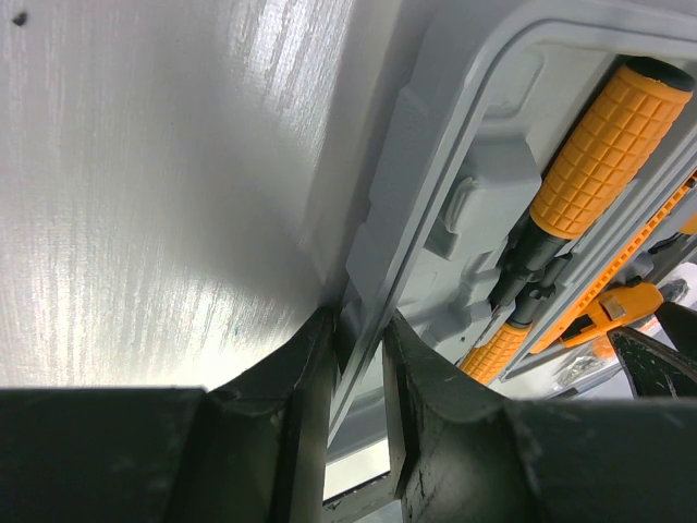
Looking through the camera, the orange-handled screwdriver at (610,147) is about 12 cm away.
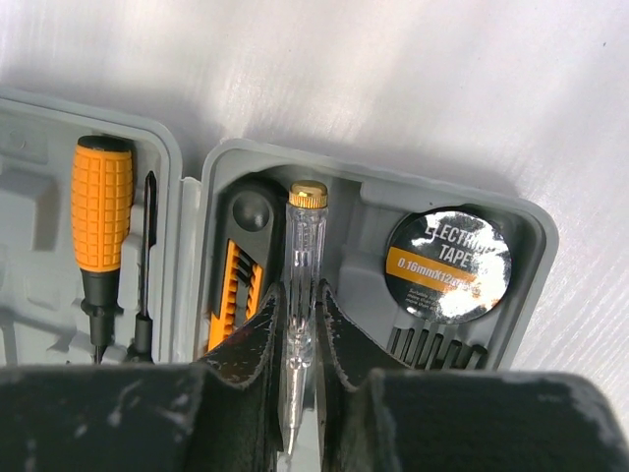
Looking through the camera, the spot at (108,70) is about 16 cm away.
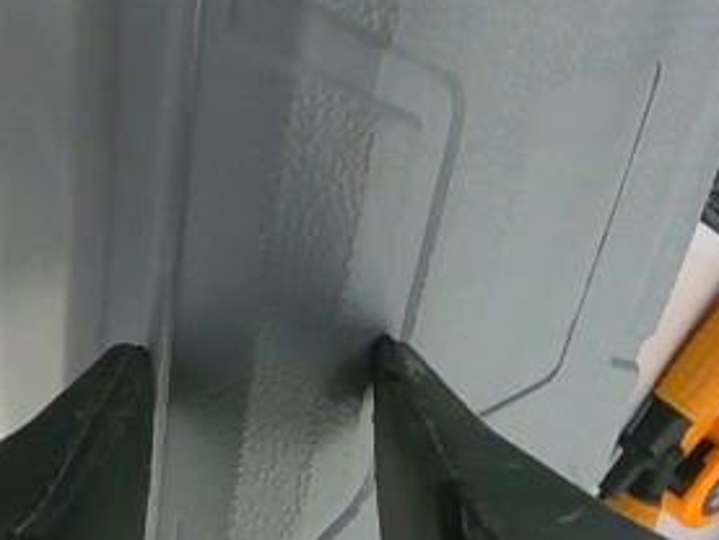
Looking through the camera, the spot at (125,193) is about 15 cm away.
